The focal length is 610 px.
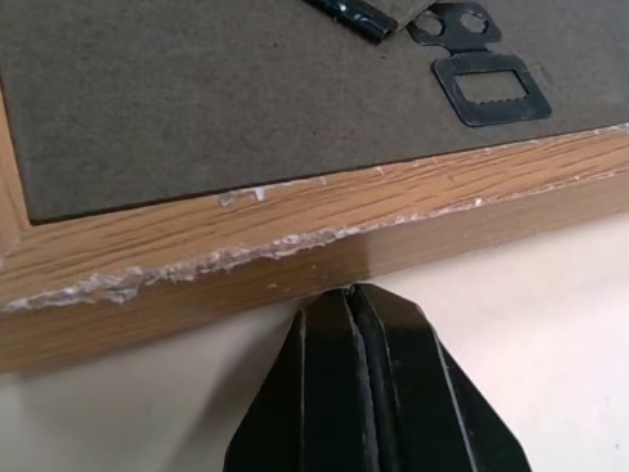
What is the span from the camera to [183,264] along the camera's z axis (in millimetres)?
73

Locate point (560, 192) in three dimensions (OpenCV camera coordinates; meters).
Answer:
(0.042, -0.008, 0.105)

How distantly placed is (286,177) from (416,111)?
0.030m

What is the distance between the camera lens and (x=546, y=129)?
0.110m

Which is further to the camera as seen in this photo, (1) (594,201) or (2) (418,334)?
(1) (594,201)

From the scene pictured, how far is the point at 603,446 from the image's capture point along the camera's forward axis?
0.354 feet

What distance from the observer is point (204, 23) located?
99 mm

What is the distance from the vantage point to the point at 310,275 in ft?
0.279

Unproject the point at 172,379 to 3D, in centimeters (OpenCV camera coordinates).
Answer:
(-2.2, 2.2, 9.2)

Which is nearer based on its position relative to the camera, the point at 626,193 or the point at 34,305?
the point at 34,305

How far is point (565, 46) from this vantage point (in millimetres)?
129

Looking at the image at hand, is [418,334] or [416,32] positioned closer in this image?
[418,334]

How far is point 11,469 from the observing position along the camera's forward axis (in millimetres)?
82

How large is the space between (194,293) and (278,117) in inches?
1.22

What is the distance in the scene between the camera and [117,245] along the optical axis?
0.237 ft

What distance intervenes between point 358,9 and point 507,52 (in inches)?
1.29

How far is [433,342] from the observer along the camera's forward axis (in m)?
0.072

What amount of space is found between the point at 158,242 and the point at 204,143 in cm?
1.8

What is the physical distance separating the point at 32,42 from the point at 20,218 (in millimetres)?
31

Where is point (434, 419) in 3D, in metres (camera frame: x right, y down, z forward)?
(0.013, 0.020, 0.065)

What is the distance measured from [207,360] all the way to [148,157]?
0.104ft
